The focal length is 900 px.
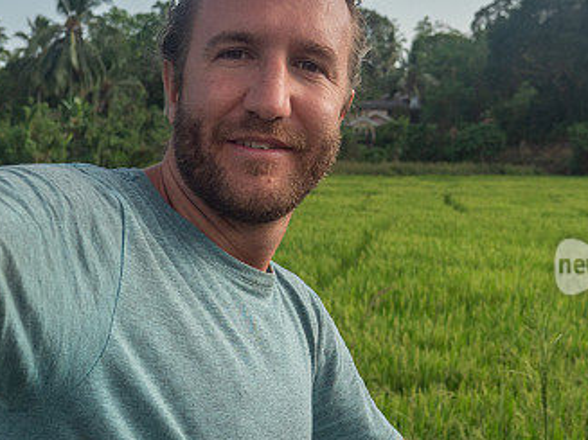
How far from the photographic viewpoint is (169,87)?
1464 mm

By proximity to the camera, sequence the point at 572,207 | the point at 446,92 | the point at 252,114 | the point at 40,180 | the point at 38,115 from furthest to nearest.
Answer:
the point at 446,92 > the point at 38,115 > the point at 572,207 > the point at 252,114 > the point at 40,180

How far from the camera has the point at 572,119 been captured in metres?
50.2

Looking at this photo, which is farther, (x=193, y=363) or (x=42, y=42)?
(x=42, y=42)

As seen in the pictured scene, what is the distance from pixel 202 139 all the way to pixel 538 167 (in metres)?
43.8

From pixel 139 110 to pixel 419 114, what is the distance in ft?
92.2

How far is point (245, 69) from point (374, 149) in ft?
156

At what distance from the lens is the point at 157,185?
1309 mm

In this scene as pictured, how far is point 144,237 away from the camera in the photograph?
1.09m

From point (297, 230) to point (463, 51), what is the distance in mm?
46183

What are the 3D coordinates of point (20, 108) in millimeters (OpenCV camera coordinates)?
(-11617, -4722, 37969)

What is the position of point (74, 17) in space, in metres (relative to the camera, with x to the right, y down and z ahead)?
(-9.79, -9.02, 40.16)

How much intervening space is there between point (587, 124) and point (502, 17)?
14423 mm

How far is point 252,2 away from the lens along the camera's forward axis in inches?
52.7

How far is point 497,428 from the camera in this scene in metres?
3.27

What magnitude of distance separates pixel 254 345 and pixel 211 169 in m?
0.25

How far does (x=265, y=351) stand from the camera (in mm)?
1216

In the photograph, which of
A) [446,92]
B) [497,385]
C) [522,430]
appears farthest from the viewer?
[446,92]

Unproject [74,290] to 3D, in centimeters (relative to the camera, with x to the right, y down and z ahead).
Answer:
(-23, 7, 92)

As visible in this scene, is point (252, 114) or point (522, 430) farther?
point (522, 430)

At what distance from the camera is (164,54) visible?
4.93ft

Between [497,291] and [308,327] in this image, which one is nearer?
[308,327]

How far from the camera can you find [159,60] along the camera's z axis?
5.00 feet
